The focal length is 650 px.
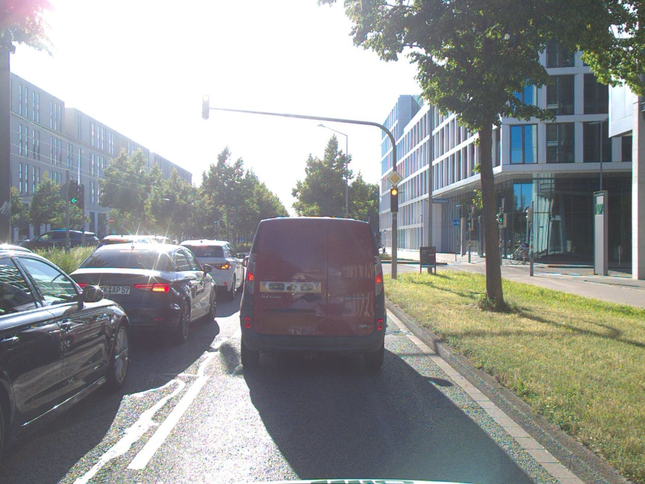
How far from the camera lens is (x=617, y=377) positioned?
685 cm

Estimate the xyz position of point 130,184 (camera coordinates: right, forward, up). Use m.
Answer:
(-20.78, 70.54, 5.88)

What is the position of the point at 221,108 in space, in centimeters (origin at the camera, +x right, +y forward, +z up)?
(-363, 2347, 459)

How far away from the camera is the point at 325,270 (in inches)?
295

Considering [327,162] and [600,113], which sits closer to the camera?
[600,113]

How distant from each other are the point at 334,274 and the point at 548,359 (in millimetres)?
2747

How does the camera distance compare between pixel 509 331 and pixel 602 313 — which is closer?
pixel 509 331

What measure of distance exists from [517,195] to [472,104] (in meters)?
42.5

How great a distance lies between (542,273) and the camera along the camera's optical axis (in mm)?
33072

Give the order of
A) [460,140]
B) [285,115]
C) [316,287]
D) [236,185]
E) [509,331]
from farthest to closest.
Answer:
[236,185]
[460,140]
[285,115]
[509,331]
[316,287]

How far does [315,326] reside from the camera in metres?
7.46

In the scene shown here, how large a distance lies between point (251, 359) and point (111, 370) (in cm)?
181

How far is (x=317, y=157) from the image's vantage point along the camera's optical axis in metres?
69.9

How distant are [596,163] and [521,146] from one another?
5513 mm

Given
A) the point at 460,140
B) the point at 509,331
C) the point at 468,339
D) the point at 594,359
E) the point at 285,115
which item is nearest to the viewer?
the point at 594,359

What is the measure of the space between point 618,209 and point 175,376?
2034 inches

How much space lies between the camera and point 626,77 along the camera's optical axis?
12.3 metres

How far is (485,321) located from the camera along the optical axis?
11.3 m

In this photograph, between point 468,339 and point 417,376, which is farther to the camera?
point 468,339

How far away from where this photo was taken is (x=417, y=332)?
36.9 ft

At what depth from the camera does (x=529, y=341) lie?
29.8ft

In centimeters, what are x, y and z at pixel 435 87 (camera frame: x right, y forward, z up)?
(259, 1497, 338)

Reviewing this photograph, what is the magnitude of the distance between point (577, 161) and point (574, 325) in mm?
40755
